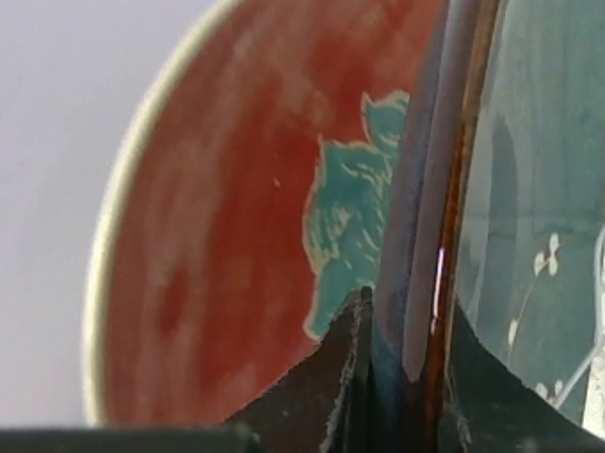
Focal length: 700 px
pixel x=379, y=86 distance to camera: 10 in
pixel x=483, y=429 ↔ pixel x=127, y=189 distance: 5 in
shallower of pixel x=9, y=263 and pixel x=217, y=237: pixel x=217, y=237
